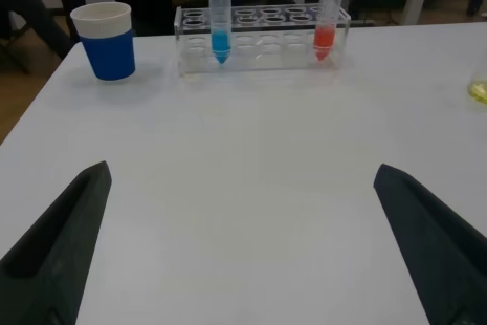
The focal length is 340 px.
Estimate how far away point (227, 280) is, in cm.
24.7
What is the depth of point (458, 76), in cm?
47.2
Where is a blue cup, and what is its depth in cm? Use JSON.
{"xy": [115, 40], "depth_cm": 43.2}
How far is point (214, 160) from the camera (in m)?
0.35
